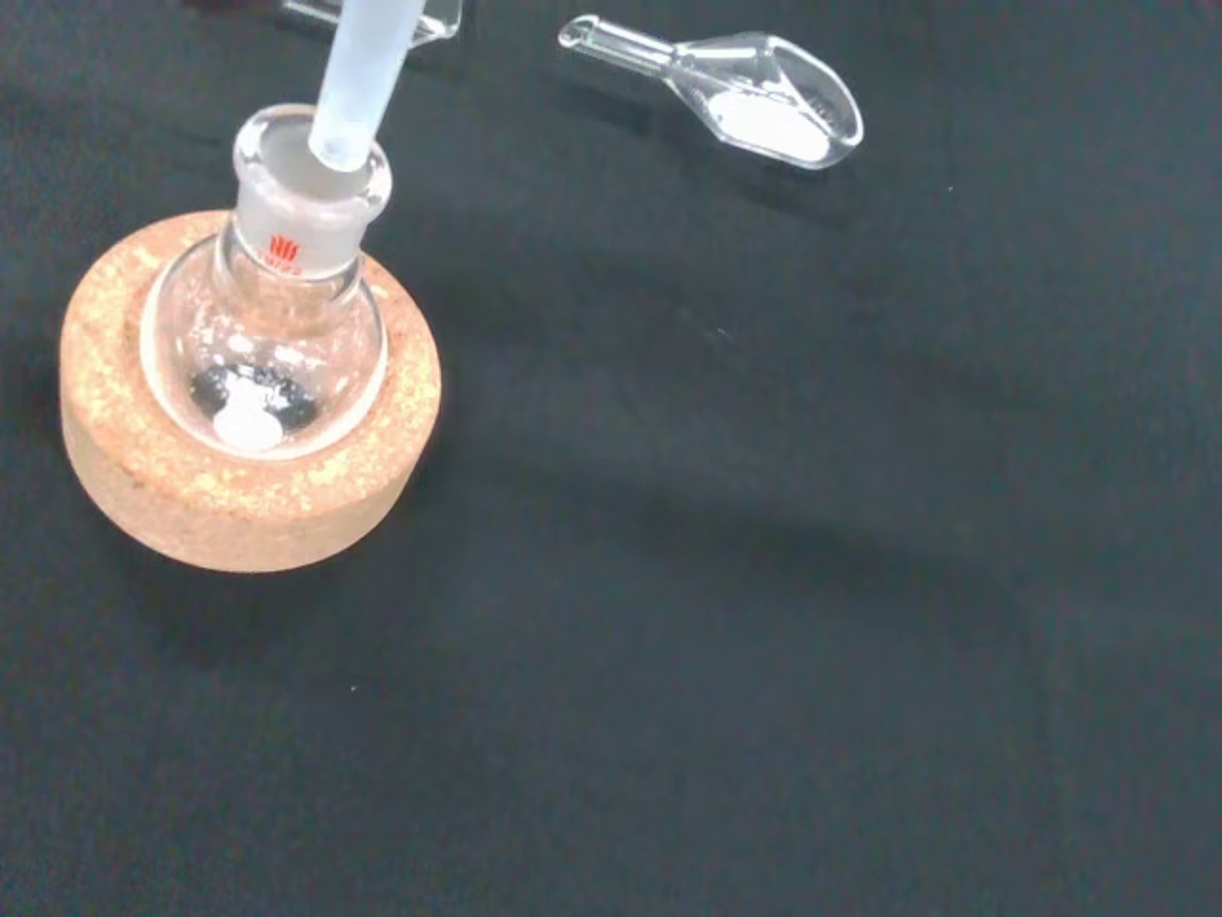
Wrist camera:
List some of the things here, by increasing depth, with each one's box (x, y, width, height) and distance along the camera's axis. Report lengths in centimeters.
- translucent plastic tube: [309, 0, 115, 172], 18.0 cm
- round cork ring: [59, 212, 382, 361], 23.0 cm
- clear glass flask: [139, 105, 252, 355], 23.6 cm
- clear glass flask: [558, 15, 305, 155], 38.8 cm

